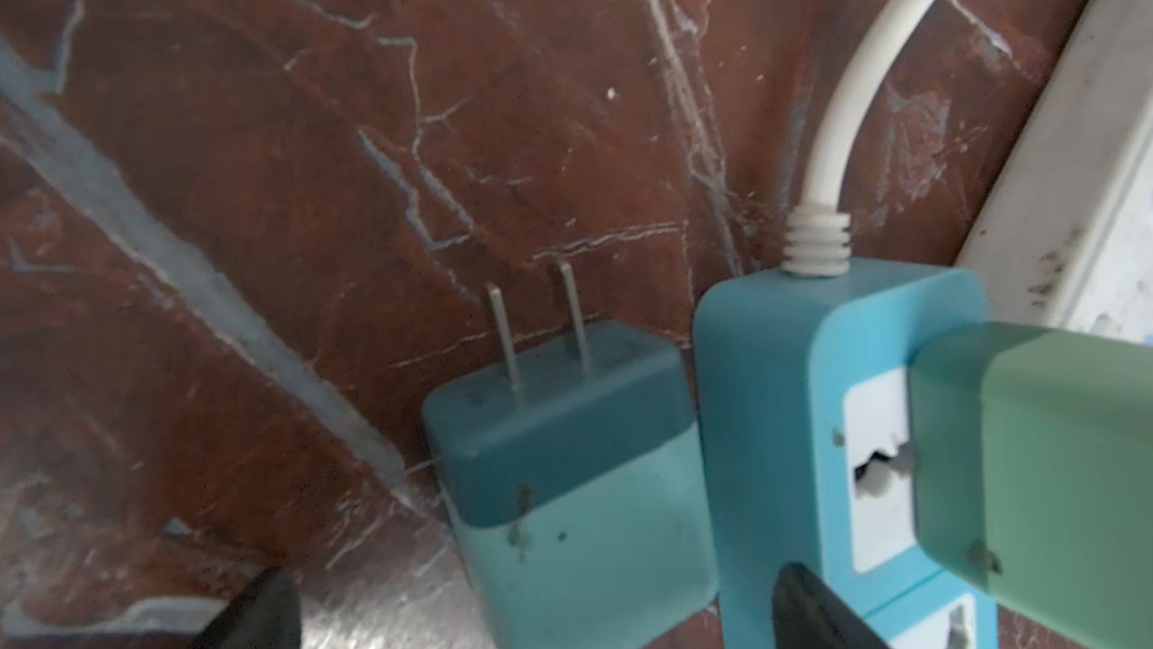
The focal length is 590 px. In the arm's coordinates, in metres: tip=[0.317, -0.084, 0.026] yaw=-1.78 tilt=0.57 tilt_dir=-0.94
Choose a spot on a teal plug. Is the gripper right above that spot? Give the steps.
Teal plug: at (566, 448)
Where the gripper would land: (532, 605)
Gap right in the picture ≈ 0.003 m
Gap up in the picture ≈ 0.026 m
Picture right, in the arm's axes = (cos(yaw), sin(yaw)) = (cos(-1.78), sin(-1.78)) = (-0.208, -0.978)
Picture up, in the arm's axes = (-sin(yaw), cos(yaw)) = (0.978, -0.208)
Move = gap right × picture right + gap up × picture up = 0.003 × (-0.208, -0.978) + 0.026 × (0.978, -0.208) = (0.025, -0.008) m
New position = tip + move = (0.317, -0.084) + (0.025, -0.008) = (0.342, -0.092) m
Distance to move = √(0.025² + (-0.008)²) = 0.026 m
Lined up (within 0.02 m)? 0.026 ≥ 0.02, so no
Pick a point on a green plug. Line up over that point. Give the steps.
Green plug: at (1141, 488)
Where the gripper would land: (532, 605)
Gap right in the picture ≈ 0.070 m
Gap up in the picture ≈ 0.023 m
Picture right, in the arm's axes = (cos(yaw), sin(yaw)) = (cos(-1.78), sin(-1.78)) = (-0.208, -0.978)
Picture up, in the arm's axes = (-sin(yaw), cos(yaw)) = (0.978, -0.208)
Move = gap right × picture right + gap up × picture up = 0.070 × (-0.208, -0.978) + 0.023 × (0.978, -0.208) = (0.008, -0.073) m
New position = tip + move = (0.317, -0.084) + (0.008, -0.073) = (0.325, -0.157) m
Distance to move = √(0.008² + (-0.073)²) = 0.073 m
Lined up already (within 0.02 m)? 0.073 ≥ 0.02, so no
